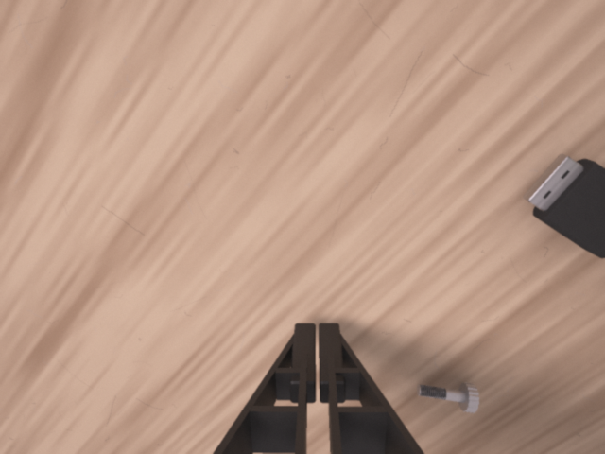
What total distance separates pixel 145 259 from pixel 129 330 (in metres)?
0.03

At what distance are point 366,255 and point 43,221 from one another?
4.15 inches

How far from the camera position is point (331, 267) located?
12.8cm

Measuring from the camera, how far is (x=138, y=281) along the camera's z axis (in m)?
0.13

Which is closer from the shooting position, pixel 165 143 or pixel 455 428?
pixel 165 143

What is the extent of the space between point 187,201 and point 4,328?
0.297 ft

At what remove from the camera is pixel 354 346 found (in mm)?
139

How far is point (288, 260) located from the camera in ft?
0.42

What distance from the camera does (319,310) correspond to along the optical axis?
13.4 cm

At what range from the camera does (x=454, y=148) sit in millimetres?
111

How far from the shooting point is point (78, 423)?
0.16 metres

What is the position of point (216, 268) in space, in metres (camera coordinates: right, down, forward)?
(-0.028, 0.014, 0.130)

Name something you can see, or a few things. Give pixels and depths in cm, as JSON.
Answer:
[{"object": "plug", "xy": [572, 201], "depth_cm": 10.7}, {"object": "bolt", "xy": [459, 394], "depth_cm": 13.6}]

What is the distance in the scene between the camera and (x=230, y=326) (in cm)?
13.9

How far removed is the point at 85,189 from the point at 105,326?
5.2 cm

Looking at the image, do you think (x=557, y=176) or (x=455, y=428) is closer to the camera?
(x=557, y=176)

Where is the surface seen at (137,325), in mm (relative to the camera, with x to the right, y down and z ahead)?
(-59, 36, 141)

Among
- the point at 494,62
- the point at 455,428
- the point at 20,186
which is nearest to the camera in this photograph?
the point at 494,62
